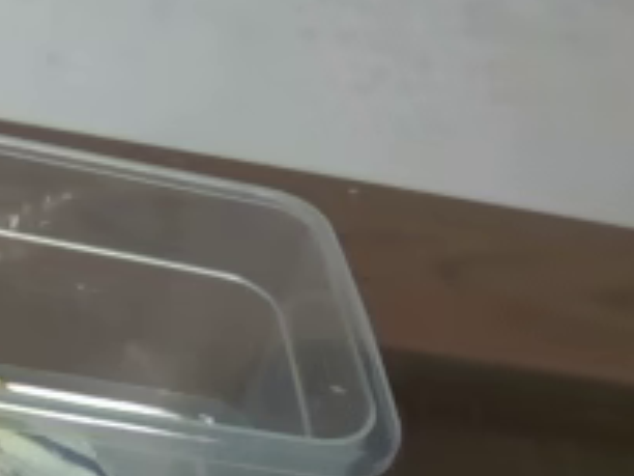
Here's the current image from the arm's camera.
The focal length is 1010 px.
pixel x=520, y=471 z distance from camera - 42.7 cm.
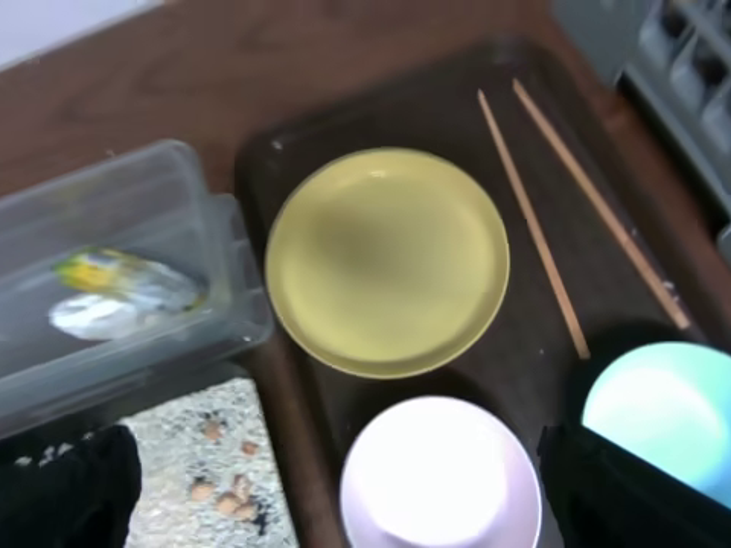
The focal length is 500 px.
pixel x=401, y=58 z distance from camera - 46.1 cm.
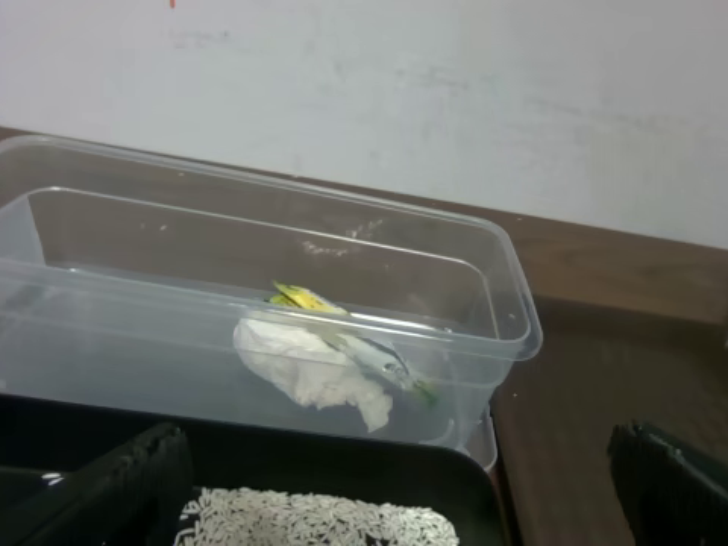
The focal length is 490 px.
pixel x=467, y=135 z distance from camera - 57.2 cm.
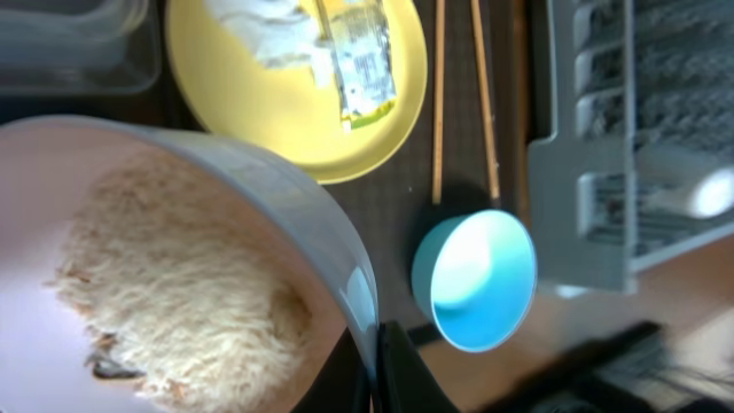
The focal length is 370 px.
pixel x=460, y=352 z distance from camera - 36.8 cm.
